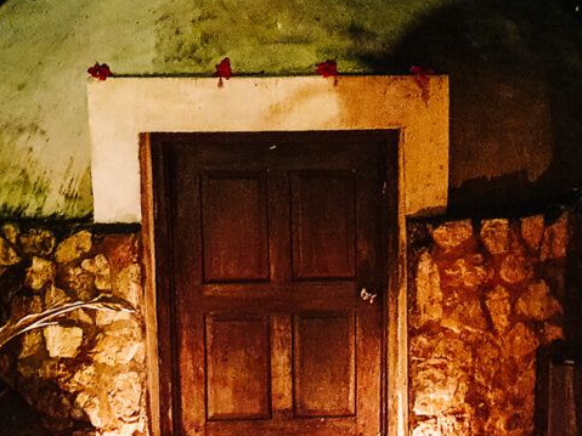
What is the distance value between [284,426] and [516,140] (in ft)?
7.97

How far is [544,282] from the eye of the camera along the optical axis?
19.2ft

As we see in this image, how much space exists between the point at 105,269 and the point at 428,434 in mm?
2280

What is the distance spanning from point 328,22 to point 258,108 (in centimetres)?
81

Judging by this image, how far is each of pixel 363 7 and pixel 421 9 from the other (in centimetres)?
41

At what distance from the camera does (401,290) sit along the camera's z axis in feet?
19.0

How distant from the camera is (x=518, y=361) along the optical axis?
5.86 meters

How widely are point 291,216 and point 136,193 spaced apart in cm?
98

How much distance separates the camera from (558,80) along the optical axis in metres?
6.24

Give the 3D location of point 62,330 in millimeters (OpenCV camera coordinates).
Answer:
(-1426, 707, 5730)

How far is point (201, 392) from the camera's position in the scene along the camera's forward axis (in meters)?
6.00

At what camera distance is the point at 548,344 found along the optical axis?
590cm

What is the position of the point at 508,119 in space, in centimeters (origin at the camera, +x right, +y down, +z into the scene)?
(142, -64, 597)

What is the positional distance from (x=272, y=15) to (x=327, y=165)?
1018mm

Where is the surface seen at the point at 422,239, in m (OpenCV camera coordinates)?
(0.82, 0.14, 5.67)

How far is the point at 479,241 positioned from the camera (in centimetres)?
572

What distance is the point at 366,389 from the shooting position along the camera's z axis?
6026 mm

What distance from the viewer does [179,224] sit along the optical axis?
585cm
